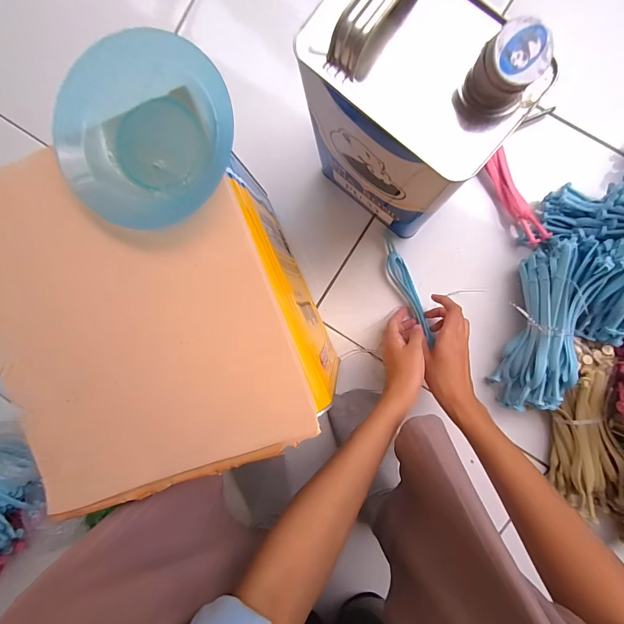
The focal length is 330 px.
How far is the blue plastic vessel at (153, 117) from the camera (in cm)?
24.0
